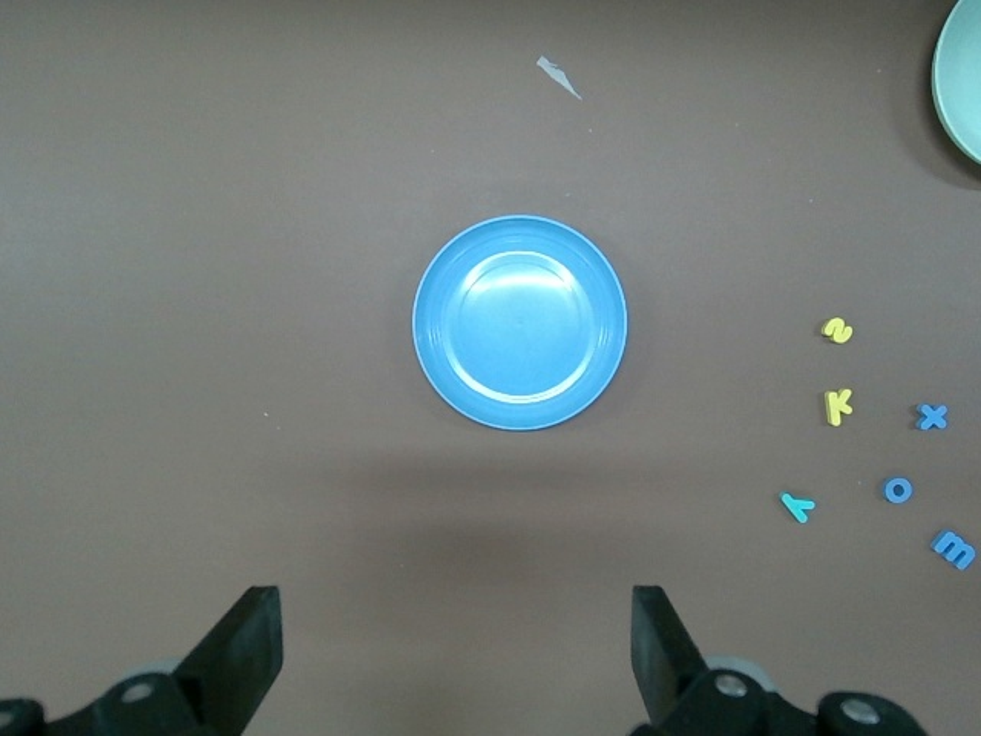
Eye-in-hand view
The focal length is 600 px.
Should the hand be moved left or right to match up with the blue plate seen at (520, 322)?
Right, as far as I can tell.
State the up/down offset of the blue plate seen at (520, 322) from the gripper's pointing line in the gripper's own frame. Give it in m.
0.076 m up relative to the gripper axis.
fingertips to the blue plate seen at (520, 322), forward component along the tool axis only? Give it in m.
Around 0.406 m to go.
